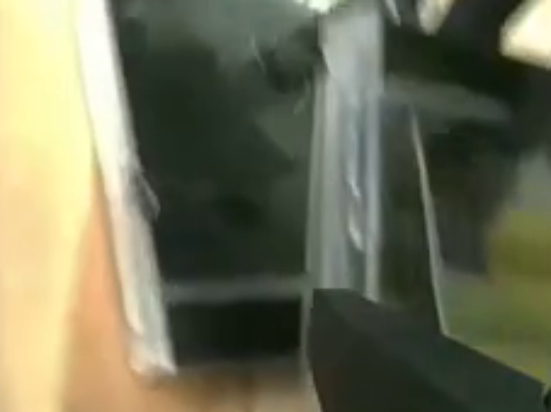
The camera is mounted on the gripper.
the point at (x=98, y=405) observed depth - 140 mm
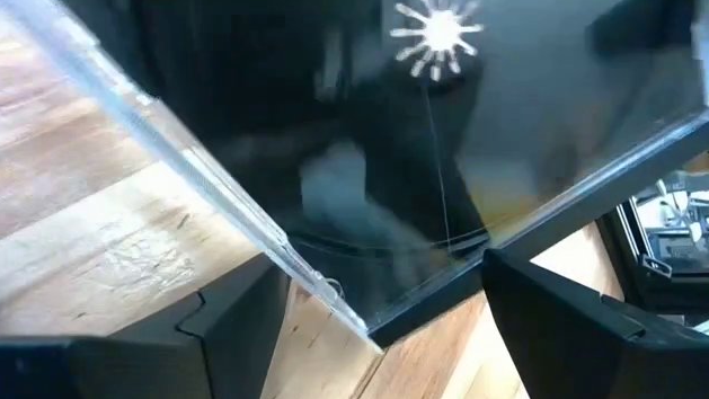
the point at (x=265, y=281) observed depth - 84 mm
